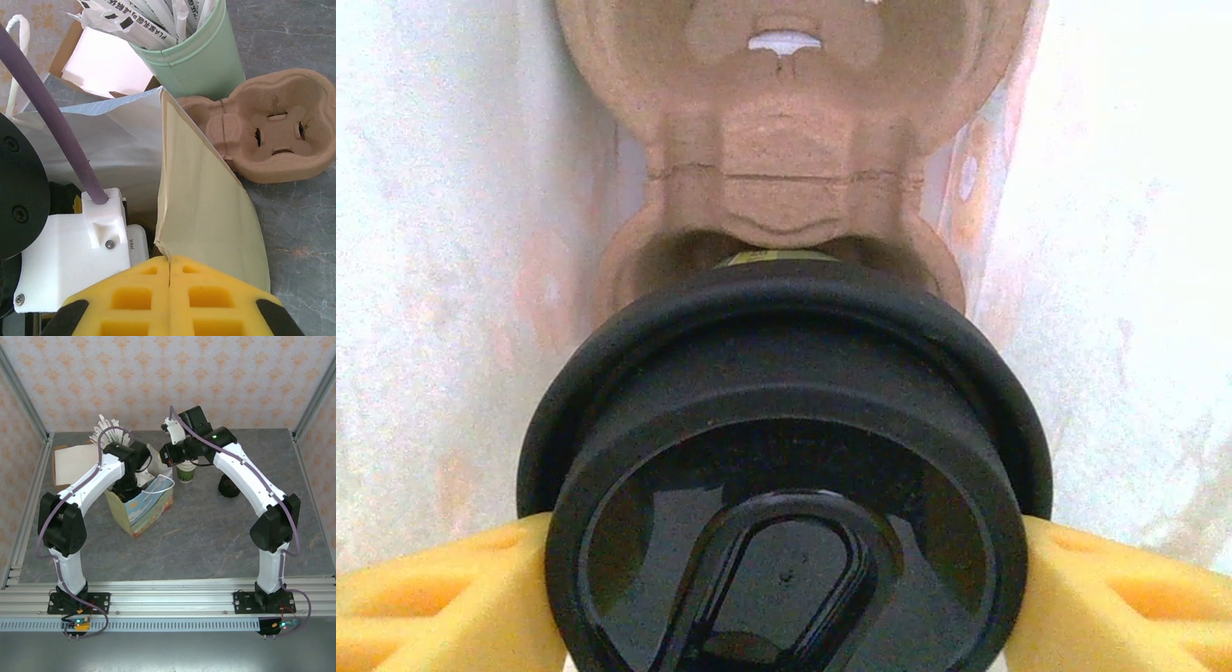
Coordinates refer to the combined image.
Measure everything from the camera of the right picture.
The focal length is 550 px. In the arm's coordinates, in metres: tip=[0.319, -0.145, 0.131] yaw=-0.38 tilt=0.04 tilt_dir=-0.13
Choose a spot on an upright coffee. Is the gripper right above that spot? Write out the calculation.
Upright coffee: pixel (784, 420)
Where the gripper would land: (784, 541)
Error right in the picture ≈ -0.001 m
Error up in the picture ≈ 0.031 m
Picture right, in the arm's axes = (cos(yaw), sin(yaw)) = (cos(-0.38), sin(-0.38)) = (0.929, -0.371)
Picture up, in the arm's axes = (-sin(yaw), cos(yaw)) = (0.371, 0.929)
Move = error right × picture right + error up × picture up = -0.001 × (0.929, -0.371) + 0.031 × (0.371, 0.929) = (0.011, 0.029) m
Target = tip + move = (0.319, -0.145) + (0.011, 0.029) = (0.330, -0.116) m
Distance to move = √(0.011² + 0.029²) = 0.031 m
Lined up (within 0.02 m)? 0.031 ≥ 0.02, so no
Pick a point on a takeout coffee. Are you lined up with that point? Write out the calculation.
Takeout coffee: pixel (784, 490)
Where the gripper would land: (784, 541)
Error right in the picture ≈ -0.001 m
Error up in the picture ≈ 0.020 m
Picture right, in the arm's axes = (cos(yaw), sin(yaw)) = (cos(-0.38), sin(-0.38)) = (0.929, -0.371)
Picture up, in the arm's axes = (-sin(yaw), cos(yaw)) = (0.371, 0.929)
Move = error right × picture right + error up × picture up = -0.001 × (0.929, -0.371) + 0.020 × (0.371, 0.929) = (0.006, 0.019) m
Target = tip + move = (0.319, -0.145) + (0.006, 0.019) = (0.325, -0.126) m
Distance to move = √(0.006² + 0.019²) = 0.01992 m
Lined up (within 0.02 m)? 0.01992 < 0.02, so yes
